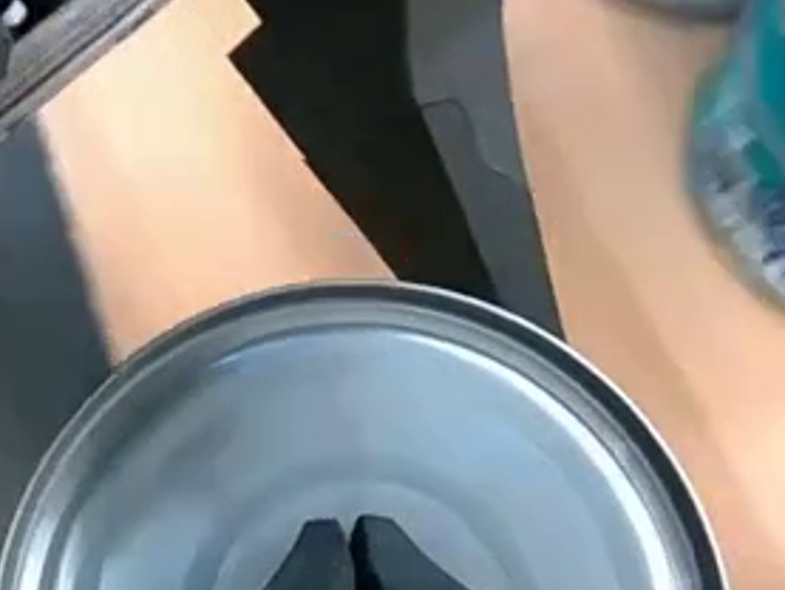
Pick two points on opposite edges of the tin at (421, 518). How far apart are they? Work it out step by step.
Actual span ≈ 8.9 cm
Edges: (9, 536), (697, 507)
Apparent span = √((697 − 9)² + (536 − 507)²) = 689 px
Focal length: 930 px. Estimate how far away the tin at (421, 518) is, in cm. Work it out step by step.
Depth = focal length × actual span / apparent span = 930 × 8.9 / 689 = 12.0 cm
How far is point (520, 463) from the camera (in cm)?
12.2
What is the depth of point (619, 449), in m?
0.120
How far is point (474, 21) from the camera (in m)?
0.097
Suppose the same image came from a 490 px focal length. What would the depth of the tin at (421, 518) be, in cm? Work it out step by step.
Depth = focal length × actual span / apparent span = 490 × 8.9 / 689 = 6.3 cm
